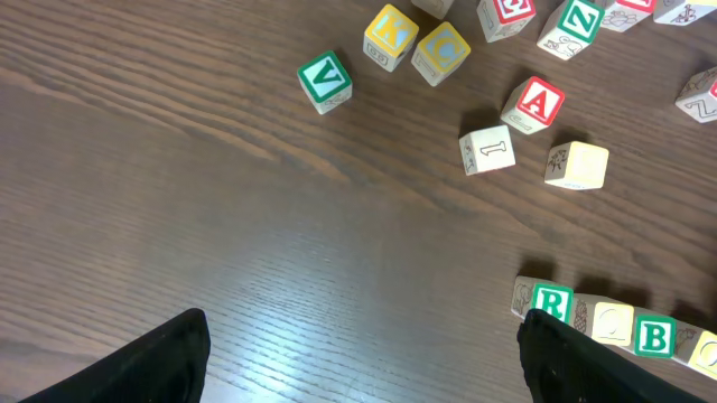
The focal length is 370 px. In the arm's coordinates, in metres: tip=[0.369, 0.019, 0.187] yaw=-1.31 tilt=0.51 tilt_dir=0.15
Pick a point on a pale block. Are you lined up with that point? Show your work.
Pale block: at (486, 146)
Where the gripper would land: (344, 257)
Offset right in the picture ≈ 0.102 m
Offset up in the picture ≈ 0.084 m
Picture right, in the arm's axes = (cos(yaw), sin(yaw)) = (cos(-1.31), sin(-1.31)) = (0.258, -0.966)
Picture up, in the arm's axes = (-sin(yaw), cos(yaw)) = (0.966, 0.258)
Move = offset right · picture right + offset up · picture up = 0.102 · (0.258, -0.966) + 0.084 · (0.966, 0.258) = (0.107, -0.077) m
New position = tip + move = (0.369, 0.019) + (0.107, -0.077) = (0.476, -0.058) m
Distance to move = √(0.107² + (-0.077)²) = 0.132 m
Lined up (within 0.02 m)? 0.132 ≥ 0.02, so no
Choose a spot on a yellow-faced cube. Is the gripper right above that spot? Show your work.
Yellow-faced cube: at (576, 168)
Where the gripper would land: (344, 257)
Offset right in the picture ≈ 0.169 m
Offset up in the picture ≈ 0.069 m
Picture right, in the arm's axes = (cos(yaw), sin(yaw)) = (cos(-1.31), sin(-1.31)) = (0.258, -0.966)
Picture up, in the arm's axes = (-sin(yaw), cos(yaw)) = (0.966, 0.258)
Move = offset right · picture right + offset up · picture up = 0.169 · (0.258, -0.966) + 0.069 · (0.966, 0.258) = (0.110, -0.145) m
New position = tip + move = (0.369, 0.019) + (0.110, -0.145) = (0.479, -0.126) m
Distance to move = √(0.110² + (-0.145)²) = 0.182 m
Lined up (within 0.02 m)? 0.182 ≥ 0.02, so no
